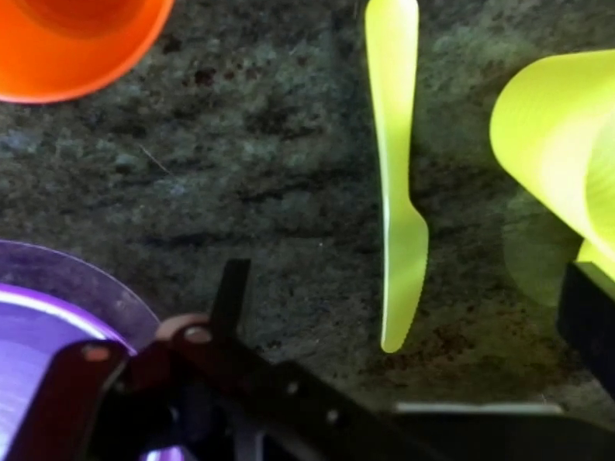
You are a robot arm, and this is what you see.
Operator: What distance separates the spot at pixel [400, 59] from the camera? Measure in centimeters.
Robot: roughly 23.9 centimeters
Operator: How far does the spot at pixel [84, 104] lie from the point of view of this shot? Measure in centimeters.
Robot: roughly 22.4 centimeters
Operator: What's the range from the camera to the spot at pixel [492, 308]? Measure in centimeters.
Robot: roughly 29.8 centimeters
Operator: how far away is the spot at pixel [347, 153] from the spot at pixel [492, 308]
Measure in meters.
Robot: roughly 0.118 meters
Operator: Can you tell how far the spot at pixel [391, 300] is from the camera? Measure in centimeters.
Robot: roughly 28.3 centimeters
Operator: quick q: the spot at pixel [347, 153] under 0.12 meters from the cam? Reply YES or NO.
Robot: NO
